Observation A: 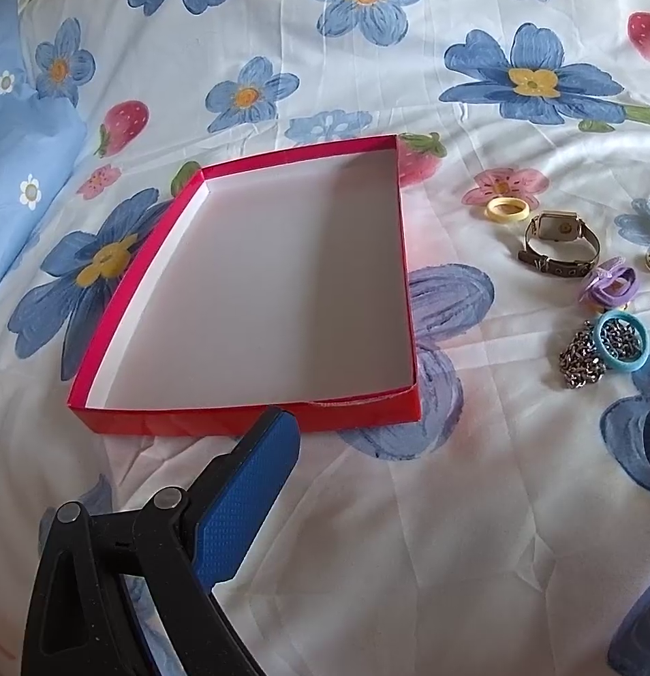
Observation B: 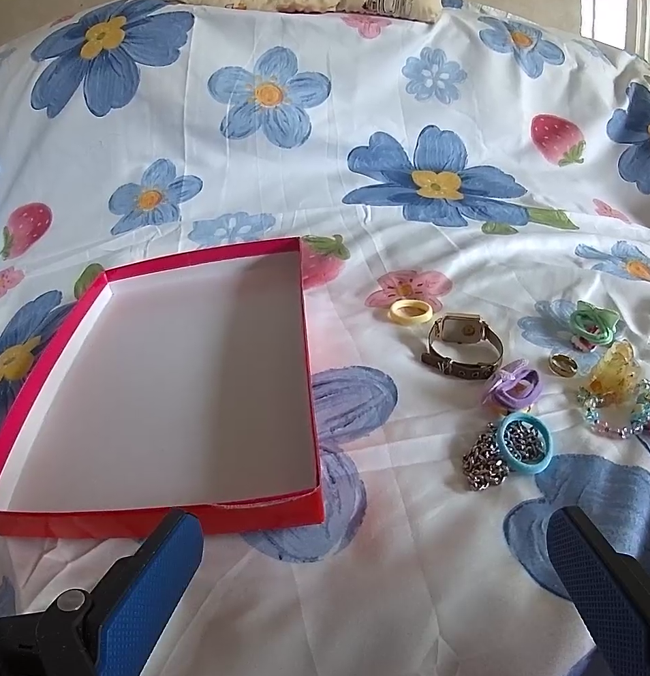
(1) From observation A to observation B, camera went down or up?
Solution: up
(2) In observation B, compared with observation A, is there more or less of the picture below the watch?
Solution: less
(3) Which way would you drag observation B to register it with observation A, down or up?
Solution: up
